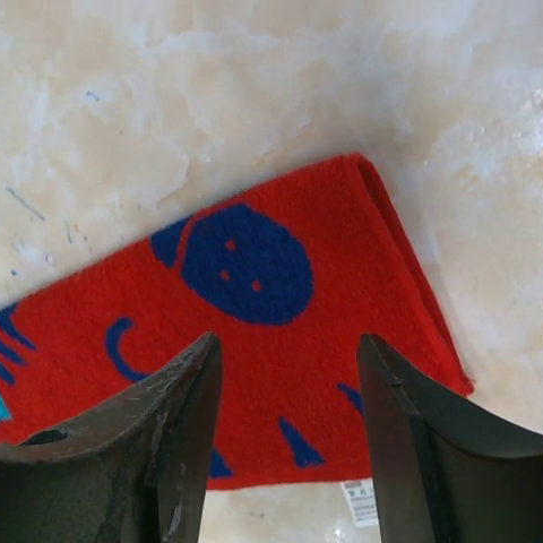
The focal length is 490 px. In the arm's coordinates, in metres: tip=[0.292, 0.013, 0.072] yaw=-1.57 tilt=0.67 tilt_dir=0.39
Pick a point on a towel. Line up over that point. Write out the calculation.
Towel: pixel (283, 270)
Where the gripper would land: (332, 295)
Offset right in the picture ≈ -0.020 m
Offset up in the picture ≈ 0.010 m
Picture right, in the arm's axes = (cos(yaw), sin(yaw)) = (cos(-1.57), sin(-1.57)) = (0.001, -1.000)
Picture up, in the arm's axes = (-sin(yaw), cos(yaw)) = (1.000, 0.001)
Move = offset right × picture right + offset up × picture up = -0.020 × (0.001, -1.000) + 0.010 × (1.000, 0.001) = (0.010, 0.020) m
New position = tip + move = (0.292, 0.013) + (0.010, 0.020) = (0.302, 0.033) m
Distance to move = √(0.010² + 0.020²) = 0.022 m
Lined up to begin with (within 0.02 m)? 0.022 ≥ 0.02, so no
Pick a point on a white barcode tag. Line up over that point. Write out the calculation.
White barcode tag: pixel (356, 489)
Where the gripper would land: (332, 295)
Offset right in the picture ≈ 0.010 m
Offset up in the picture ≈ -0.099 m
Picture right, in the arm's axes = (cos(yaw), sin(yaw)) = (cos(-1.57), sin(-1.57)) = (0.001, -1.000)
Picture up, in the arm's axes = (-sin(yaw), cos(yaw)) = (1.000, 0.001)
Move = offset right × picture right + offset up × picture up = 0.010 × (0.001, -1.000) + (-0.099) × (1.000, 0.001) = (-0.099, -0.010) m
New position = tip + move = (0.292, 0.013) + (-0.099, -0.010) = (0.193, 0.003) m
Distance to move = √((-0.099)² + (-0.010)²) = 0.100 m
Lined up to begin with (within 0.02 m)? 0.100 ≥ 0.02, so no
